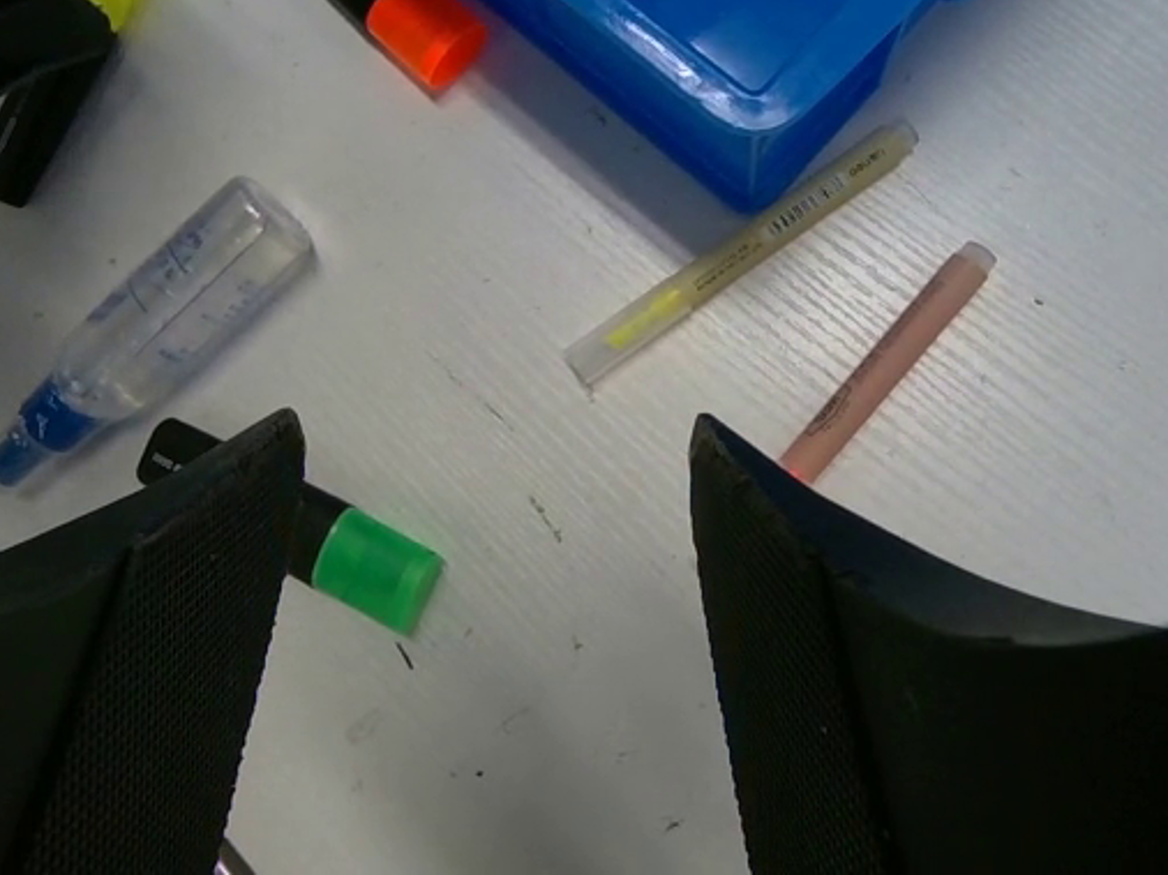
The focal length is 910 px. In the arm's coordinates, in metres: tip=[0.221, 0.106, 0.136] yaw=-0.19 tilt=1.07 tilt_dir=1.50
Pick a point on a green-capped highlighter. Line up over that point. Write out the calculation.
Green-capped highlighter: at (358, 559)
Going straight down, the gripper lands at: (601, 460)
Offset right in the picture ≈ -0.070 m
Offset up in the picture ≈ -0.029 m
Picture right, in the arm's axes = (cos(yaw), sin(yaw)) = (cos(-0.19), sin(-0.19)) = (0.982, -0.189)
Picture up, in the arm's axes = (-sin(yaw), cos(yaw)) = (0.189, 0.982)
Move = offset right · picture right + offset up · picture up = -0.070 · (0.982, -0.189) + (-0.029) · (0.189, 0.982) = (-0.074, -0.015) m
Target = tip + move = (0.221, 0.106) + (-0.074, -0.015) = (0.147, 0.091) m
Distance to move = √((-0.074)² + (-0.015)²) = 0.076 m
Lined up to begin with (within 0.02 m)? 0.076 ≥ 0.02, so no
